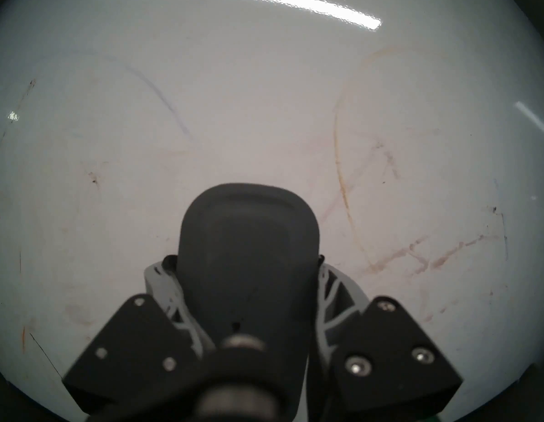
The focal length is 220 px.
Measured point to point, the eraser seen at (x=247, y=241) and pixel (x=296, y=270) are 2.6 cm apart.
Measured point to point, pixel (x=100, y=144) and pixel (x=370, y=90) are 14.7 cm apart.
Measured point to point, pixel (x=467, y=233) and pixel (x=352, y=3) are 17.1 cm apart.
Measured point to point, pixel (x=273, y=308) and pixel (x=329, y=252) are 4.0 cm apart.
